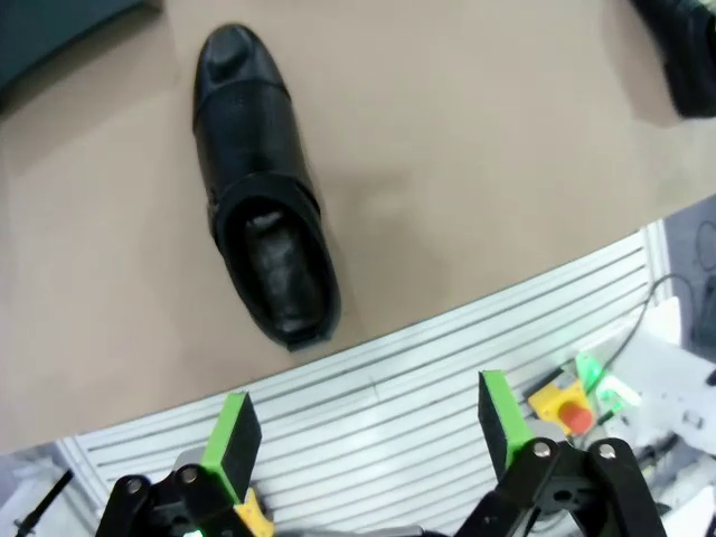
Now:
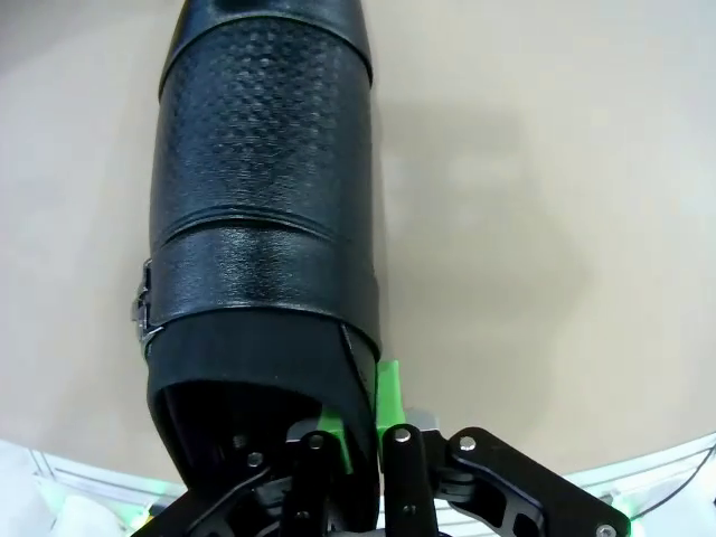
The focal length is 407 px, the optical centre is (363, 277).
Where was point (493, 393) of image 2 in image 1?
[405, 244]
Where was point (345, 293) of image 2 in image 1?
[301, 176]
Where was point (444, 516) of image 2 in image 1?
[442, 409]
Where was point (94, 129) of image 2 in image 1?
[147, 163]
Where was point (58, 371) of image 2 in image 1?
[137, 329]
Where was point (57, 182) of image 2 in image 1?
[126, 200]
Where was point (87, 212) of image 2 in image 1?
[151, 210]
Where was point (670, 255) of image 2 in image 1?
[481, 138]
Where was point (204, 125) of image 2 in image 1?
[227, 131]
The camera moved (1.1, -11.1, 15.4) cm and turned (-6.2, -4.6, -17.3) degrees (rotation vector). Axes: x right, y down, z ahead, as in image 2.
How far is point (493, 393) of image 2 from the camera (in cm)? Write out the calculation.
In image 1: (405, 244)
Lens distortion: too large to triangulate
Depth by eye ≈ 19.9 cm
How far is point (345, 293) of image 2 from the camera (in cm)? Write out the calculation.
In image 1: (301, 176)
Lens distortion: small
With the camera's turn undone = (301, 176) rotated by (6.2, 4.6, 17.3) degrees = (372, 120)
Disparity in y = 120 - 293 = -173 px
Pixels from centre = 120 - 277 = -157 px
Depth = (focal length × move down - pixels from centre × move ahead) / disparity = (407 × (-11.1) - (-157) × 15.4) / (-173) = (-4517.7 - (-2417.8)) / (-173) = -2099.9 / (-173) = 12.1 cm
